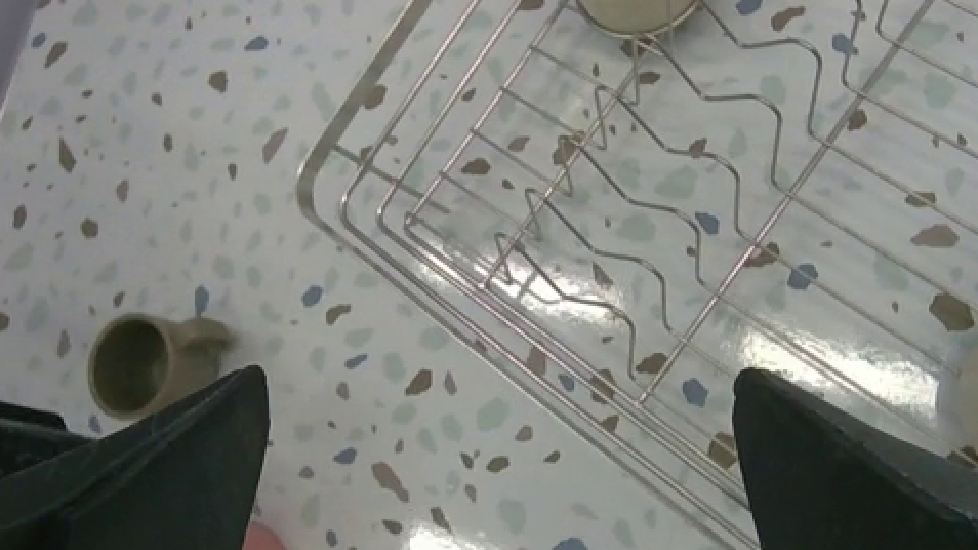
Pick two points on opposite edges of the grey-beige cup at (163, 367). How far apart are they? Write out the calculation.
Actual size ≈ 7.9 cm
Endpoints: (89, 367), (218, 367)
Apparent size = 218 - 89 = 129 px
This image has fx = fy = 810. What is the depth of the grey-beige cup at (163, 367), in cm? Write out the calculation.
Distance = focal length · actual size / apparent size = 810 · 7.9 / 129 = 49.6 cm
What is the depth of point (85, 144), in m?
0.609
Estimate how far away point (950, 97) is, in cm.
40.4
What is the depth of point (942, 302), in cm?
39.1
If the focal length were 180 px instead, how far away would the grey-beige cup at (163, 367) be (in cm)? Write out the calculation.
Distance = focal length · actual size / apparent size = 180 · 7.9 / 129 = 11.0 cm
